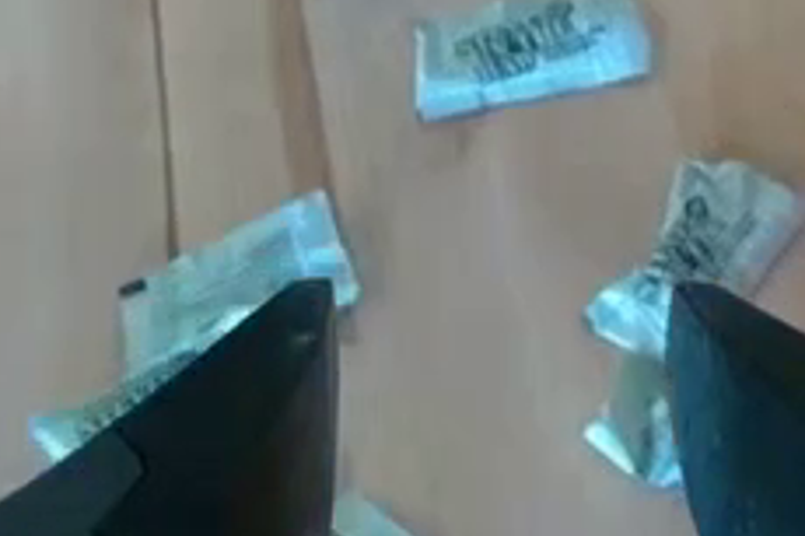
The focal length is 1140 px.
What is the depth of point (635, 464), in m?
0.23
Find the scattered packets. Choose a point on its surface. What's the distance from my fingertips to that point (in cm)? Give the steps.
Where the fingertips would meet: pixel (507, 331), depth ≈ 11.0 cm
Scattered packets: pixel (523, 47), depth ≈ 29.4 cm
Ahead = object depth - fingertip depth = 29.4 - 11.0 = 18.4 cm
Right of the fingertips ≈ 2.1 cm
Down from the fingertips ≈ -4.1 cm
Total distance = sqrt(ahead^2 + right^2 + down^2) = sqrt(18.4^2 + 2.1^2 + (-4.1)^2) = 19.0 cm
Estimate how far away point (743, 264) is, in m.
0.25
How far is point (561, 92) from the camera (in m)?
0.29
